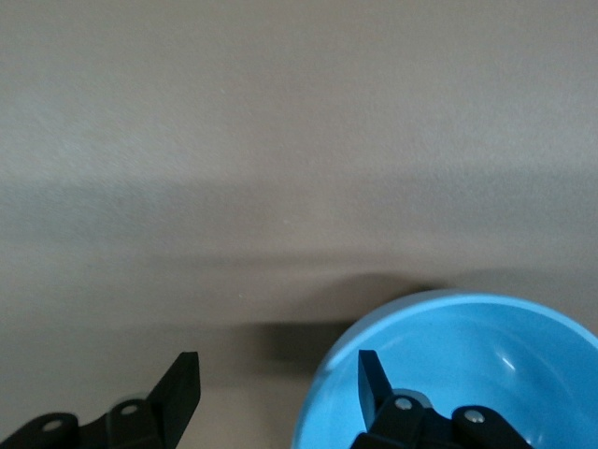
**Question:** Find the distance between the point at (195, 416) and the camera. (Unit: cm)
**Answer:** Approximately 19.4 cm.

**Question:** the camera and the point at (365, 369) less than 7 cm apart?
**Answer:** no

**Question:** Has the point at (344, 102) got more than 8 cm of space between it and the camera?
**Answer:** yes

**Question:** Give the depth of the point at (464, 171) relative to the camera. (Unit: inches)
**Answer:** I'd say 6.9 in.

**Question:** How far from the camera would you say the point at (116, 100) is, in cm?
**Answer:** 17.3 cm, roughly.

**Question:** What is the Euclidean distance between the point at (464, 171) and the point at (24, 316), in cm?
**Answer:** I'd say 23.6 cm.

